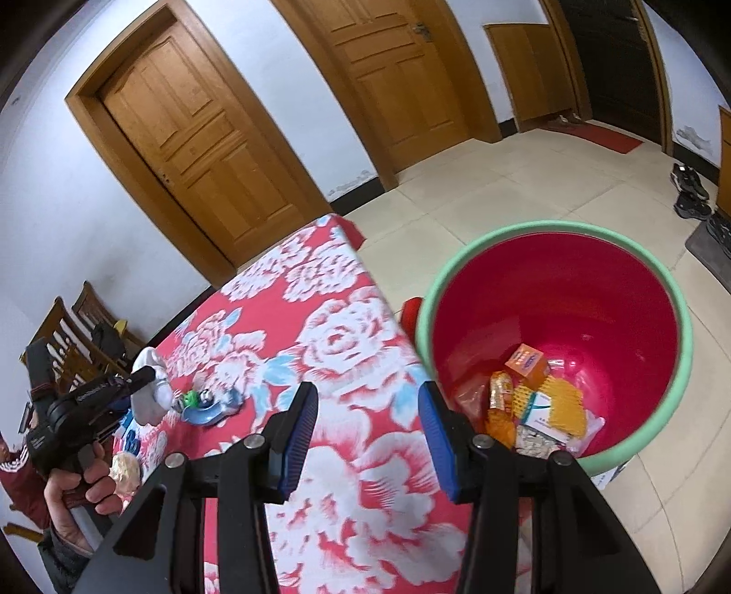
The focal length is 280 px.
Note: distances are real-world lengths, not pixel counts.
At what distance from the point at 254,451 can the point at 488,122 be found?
216.1 centimetres

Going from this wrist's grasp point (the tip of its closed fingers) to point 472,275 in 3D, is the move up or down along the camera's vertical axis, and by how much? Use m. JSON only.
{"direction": "up", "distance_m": 0.080}

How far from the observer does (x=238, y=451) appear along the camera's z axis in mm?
69

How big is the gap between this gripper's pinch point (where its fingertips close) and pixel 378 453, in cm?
5.3

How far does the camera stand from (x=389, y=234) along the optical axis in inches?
53.12

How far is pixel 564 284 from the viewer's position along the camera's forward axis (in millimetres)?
273

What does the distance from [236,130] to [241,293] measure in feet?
5.267

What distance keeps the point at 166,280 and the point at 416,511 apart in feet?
6.954

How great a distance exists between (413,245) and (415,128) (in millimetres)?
1088

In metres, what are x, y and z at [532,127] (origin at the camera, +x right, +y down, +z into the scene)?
(1.260, -1.443, 1.481)

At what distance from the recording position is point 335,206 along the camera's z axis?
1.666 meters

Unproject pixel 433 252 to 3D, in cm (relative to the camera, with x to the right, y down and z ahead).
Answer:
(27.9, -27.0, 112.3)

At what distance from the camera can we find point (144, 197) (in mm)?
1217

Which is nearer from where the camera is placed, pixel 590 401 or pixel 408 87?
pixel 590 401

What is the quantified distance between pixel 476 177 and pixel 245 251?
5.459 ft

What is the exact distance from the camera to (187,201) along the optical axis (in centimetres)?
155.9

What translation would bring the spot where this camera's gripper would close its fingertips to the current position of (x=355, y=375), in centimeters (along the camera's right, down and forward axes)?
(-0.9, 0.5, 7.0)

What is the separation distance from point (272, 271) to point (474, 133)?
6.808 feet

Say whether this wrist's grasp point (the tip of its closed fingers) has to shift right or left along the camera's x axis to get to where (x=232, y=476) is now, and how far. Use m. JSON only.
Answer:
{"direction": "left", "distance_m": 0.036}

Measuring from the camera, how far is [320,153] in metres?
1.411

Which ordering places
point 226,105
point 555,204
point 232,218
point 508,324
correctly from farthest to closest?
point 232,218
point 226,105
point 555,204
point 508,324

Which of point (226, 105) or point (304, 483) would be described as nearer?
point (304, 483)

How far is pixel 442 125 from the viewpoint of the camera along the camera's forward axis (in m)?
1.637

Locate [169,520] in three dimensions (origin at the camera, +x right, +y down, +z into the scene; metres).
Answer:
(-0.047, 0.049, 0.041)

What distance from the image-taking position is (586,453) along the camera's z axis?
0.800 feet

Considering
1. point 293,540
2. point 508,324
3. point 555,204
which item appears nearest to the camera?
point 293,540

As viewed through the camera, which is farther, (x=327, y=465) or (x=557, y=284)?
(x=557, y=284)
